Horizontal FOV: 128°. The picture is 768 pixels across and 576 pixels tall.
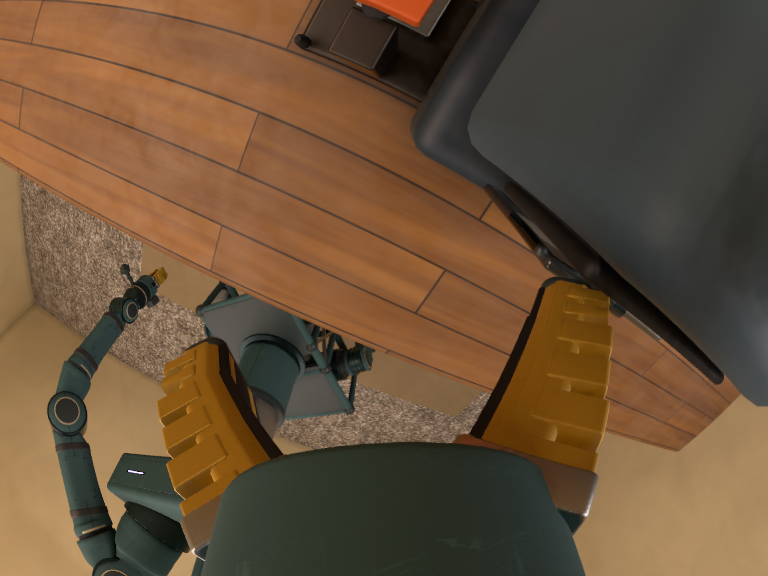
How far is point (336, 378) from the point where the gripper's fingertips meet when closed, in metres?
0.933

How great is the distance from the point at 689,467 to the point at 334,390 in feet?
6.237

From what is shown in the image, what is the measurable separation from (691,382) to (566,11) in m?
0.658

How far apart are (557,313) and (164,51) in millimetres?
367

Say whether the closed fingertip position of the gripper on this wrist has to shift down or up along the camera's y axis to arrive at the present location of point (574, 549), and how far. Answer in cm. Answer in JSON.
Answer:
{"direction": "down", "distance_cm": 1.9}

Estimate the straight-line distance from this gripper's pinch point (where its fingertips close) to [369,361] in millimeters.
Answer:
931

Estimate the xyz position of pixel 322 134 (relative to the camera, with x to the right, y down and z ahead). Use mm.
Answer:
(-52, -131, 269)

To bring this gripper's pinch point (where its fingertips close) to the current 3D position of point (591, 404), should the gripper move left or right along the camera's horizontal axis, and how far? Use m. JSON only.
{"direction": "right", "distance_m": 0.043}

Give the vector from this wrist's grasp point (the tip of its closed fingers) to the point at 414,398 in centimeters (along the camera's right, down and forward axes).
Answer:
(15.8, 54.7, 157.8)

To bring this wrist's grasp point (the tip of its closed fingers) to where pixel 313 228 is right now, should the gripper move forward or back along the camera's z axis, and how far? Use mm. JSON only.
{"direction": "forward", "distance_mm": 199}

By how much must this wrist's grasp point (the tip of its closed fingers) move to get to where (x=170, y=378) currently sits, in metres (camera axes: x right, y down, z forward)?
(-0.067, 0.008, -0.024)

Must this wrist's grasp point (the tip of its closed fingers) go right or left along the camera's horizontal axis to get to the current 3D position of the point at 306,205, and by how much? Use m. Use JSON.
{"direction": "left", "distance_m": 0.070}

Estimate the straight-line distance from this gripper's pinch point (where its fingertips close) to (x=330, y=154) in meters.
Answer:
0.216

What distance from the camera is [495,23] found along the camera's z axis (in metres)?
0.148

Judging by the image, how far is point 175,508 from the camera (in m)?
0.401

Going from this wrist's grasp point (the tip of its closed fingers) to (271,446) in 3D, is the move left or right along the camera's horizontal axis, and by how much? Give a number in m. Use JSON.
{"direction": "left", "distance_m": 0.024}

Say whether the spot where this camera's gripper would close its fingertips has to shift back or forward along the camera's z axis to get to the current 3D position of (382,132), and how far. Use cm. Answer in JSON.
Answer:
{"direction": "forward", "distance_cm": 15.1}

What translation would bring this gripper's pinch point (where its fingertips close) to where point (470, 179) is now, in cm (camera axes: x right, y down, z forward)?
(5.6, -9.0, 8.9)

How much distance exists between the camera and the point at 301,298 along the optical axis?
0.358 meters

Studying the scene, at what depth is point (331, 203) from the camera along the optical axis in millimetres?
302
